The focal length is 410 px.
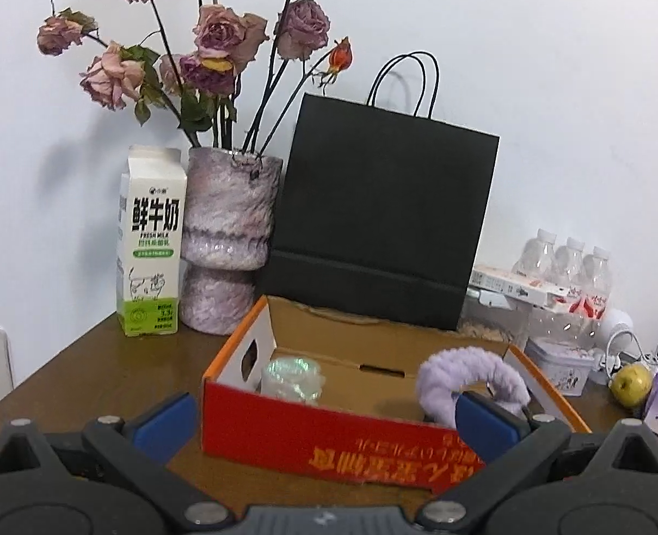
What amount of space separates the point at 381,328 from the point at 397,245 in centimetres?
10.5

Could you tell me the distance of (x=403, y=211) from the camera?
496 millimetres

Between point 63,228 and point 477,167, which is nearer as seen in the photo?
point 477,167

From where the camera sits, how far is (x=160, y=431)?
4.21 inches

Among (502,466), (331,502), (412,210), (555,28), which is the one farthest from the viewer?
(555,28)

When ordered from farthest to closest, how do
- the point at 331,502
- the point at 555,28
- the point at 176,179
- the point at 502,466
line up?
the point at 555,28
the point at 176,179
the point at 331,502
the point at 502,466

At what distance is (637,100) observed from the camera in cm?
55.4

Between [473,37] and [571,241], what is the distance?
370mm

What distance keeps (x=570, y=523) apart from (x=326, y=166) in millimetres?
473

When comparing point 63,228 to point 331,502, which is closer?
point 331,502

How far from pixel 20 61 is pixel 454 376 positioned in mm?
888

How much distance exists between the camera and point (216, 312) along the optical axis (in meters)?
0.523

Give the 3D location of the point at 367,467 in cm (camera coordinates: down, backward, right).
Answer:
(15.4, -28.6, 3.0)

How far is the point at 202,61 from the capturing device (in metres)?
0.365

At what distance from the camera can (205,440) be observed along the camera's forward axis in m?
0.291

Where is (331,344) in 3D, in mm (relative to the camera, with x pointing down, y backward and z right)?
(98, -509, 3)

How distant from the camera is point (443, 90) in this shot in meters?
0.570

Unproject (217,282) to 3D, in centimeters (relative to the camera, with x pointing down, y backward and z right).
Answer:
(1.8, -51.5, -14.5)

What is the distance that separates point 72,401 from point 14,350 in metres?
0.563

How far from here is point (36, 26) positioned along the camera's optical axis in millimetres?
528

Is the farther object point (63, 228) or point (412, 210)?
point (63, 228)

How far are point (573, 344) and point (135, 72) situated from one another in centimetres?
72.3

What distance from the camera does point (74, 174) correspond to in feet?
1.953
